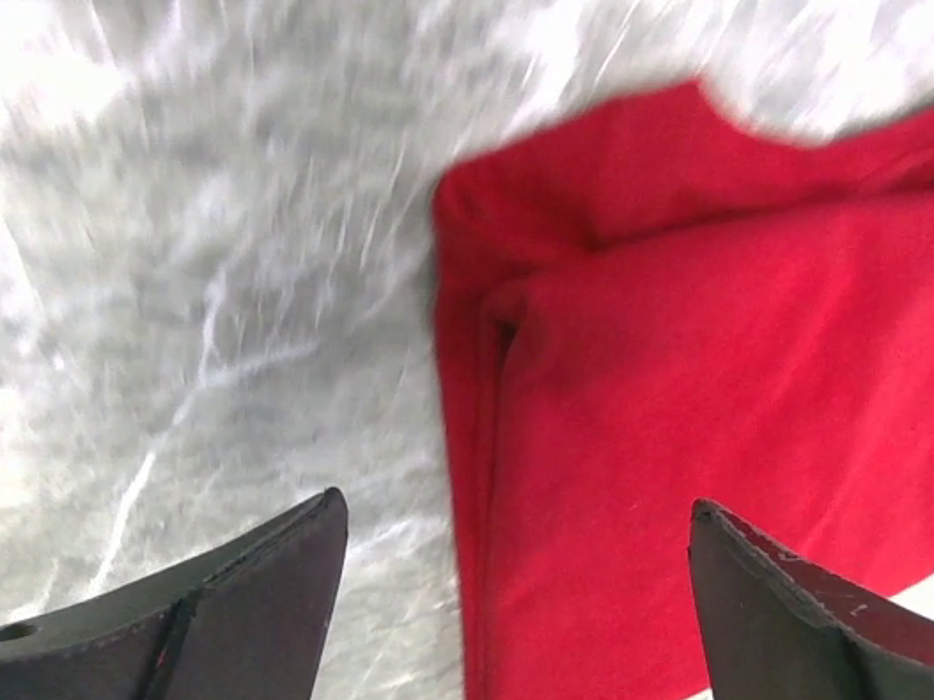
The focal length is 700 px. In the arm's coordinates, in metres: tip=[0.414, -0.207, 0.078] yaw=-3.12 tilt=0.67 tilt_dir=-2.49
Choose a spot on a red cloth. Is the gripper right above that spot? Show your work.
Red cloth: pixel (690, 305)
Going straight down, the gripper lands at: (402, 397)
Gap right in the image ≈ 0.080 m
Gap up in the image ≈ 0.021 m
Image right, in the arm's axes = (cos(yaw), sin(yaw)) = (cos(-3.12), sin(-3.12)) = (-1.000, -0.022)
Image up, in the arm's axes = (-sin(yaw), cos(yaw)) = (0.022, -1.000)
Move = gap right × image right + gap up × image up = 0.080 × (-1.000, -0.022) + 0.021 × (0.022, -1.000) = (-0.080, -0.023) m
Target = tip + move = (0.414, -0.207) + (-0.080, -0.023) = (0.334, -0.230) m
Distance to move = √((-0.080)² + (-0.023)²) = 0.083 m
Lined up (within 0.02 m)? 0.083 ≥ 0.02, so no
